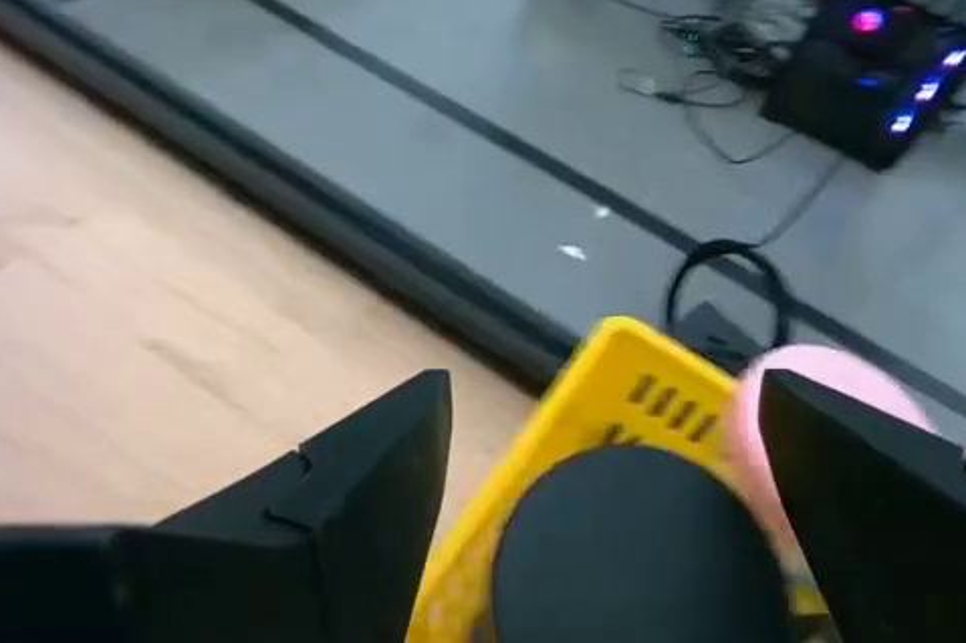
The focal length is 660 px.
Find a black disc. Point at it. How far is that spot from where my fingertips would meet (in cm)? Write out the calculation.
Where the fingertips would meet: pixel (605, 394), depth ≈ 10.9 cm
Black disc: pixel (634, 561), depth ≈ 9.9 cm
Forward = object depth - fingertip depth = 9.9 - 10.9 = -1.0 cm
Right of the fingertips ≈ 0.3 cm
Down from the fingertips ≈ 2.4 cm
Total distance = sqrt(forward^2 + right^2 + down^2) = sqrt((-1.0)^2 + 0.3^2 + 2.4^2) = 2.6 cm
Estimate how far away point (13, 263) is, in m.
0.218
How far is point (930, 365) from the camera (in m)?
1.547
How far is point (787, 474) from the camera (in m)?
0.096
